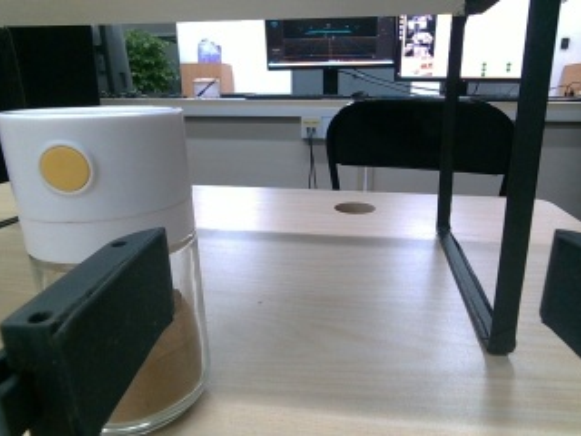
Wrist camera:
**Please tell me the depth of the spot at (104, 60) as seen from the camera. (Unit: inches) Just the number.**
74.0

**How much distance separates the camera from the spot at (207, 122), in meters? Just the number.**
1.639

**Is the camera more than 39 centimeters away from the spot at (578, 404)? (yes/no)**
No

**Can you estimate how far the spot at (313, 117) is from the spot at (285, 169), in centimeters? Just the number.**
24.1

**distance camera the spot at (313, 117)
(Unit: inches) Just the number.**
60.4

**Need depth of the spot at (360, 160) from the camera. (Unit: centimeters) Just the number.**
96.7

